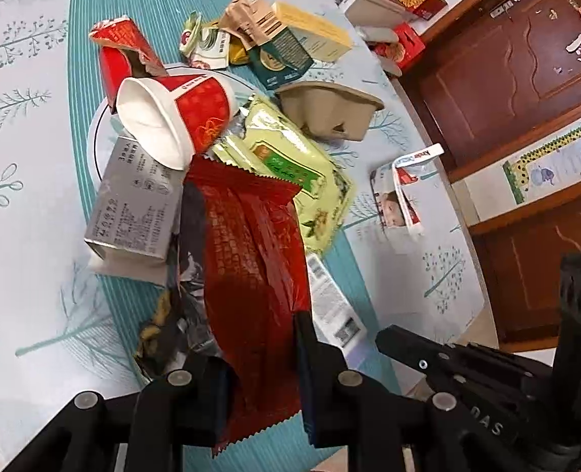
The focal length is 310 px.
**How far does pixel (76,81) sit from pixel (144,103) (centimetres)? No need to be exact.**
Somewhere around 12 cm.

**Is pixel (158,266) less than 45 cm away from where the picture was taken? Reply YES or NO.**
YES

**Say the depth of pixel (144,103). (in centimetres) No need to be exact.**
Looks like 21 cm.

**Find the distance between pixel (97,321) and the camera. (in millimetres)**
It's 197 mm away.

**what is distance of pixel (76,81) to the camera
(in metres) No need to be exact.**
Pixel (76,81) sits about 0.23 m away.

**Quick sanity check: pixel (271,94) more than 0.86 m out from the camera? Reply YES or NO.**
NO

